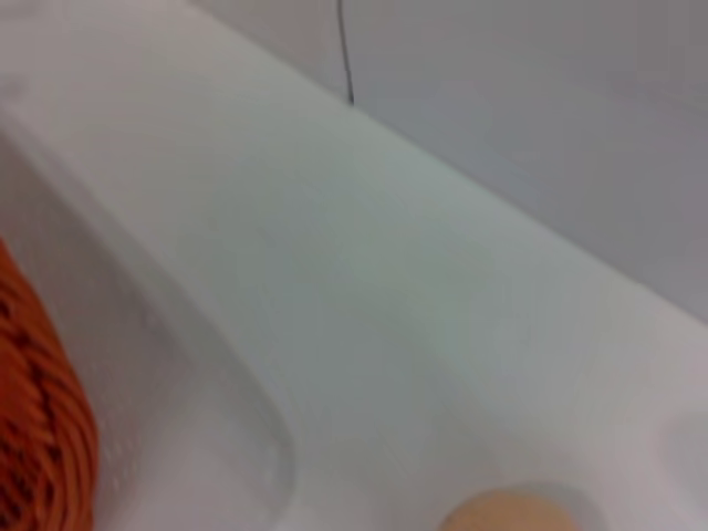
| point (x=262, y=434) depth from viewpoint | 28 cm |
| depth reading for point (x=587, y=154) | 28 cm |
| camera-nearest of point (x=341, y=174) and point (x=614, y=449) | point (x=614, y=449) |
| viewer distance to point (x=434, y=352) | 29 cm |
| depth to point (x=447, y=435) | 27 cm |
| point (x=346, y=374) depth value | 29 cm |
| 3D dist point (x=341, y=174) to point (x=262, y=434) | 14 cm |
